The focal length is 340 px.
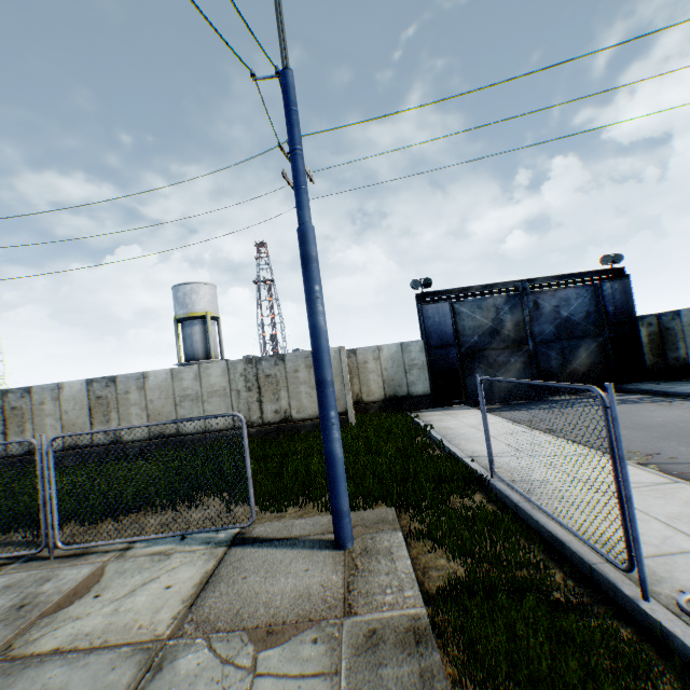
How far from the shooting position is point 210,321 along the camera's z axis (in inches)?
1310

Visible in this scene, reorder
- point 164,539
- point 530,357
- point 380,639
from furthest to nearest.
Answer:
point 530,357 > point 164,539 > point 380,639

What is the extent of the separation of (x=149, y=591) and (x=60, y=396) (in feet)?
45.7

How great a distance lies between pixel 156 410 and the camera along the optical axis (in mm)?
14797

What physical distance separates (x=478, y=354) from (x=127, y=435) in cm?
1698

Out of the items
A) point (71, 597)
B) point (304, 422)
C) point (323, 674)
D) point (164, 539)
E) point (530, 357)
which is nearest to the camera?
point (323, 674)

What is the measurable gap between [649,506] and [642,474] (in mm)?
1478

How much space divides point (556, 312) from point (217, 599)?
1940cm

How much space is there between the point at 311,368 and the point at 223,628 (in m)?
11.1

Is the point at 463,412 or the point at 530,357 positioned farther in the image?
the point at 530,357

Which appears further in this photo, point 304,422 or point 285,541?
point 304,422

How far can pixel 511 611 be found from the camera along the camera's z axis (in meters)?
3.64

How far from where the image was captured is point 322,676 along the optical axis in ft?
10.2

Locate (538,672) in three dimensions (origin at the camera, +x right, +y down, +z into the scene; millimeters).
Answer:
(1657, 2801, 2953)

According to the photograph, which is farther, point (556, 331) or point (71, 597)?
point (556, 331)

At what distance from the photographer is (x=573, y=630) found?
3.17 meters

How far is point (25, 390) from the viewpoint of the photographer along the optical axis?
1492 cm

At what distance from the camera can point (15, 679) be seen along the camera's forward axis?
3539 millimetres

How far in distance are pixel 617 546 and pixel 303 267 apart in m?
5.79

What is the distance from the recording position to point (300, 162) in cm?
565

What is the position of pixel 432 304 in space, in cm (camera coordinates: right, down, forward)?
(464, -213, 1820)

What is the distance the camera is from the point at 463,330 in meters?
18.2

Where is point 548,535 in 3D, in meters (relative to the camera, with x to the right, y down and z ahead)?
(2.99, 2.80, 5.08)
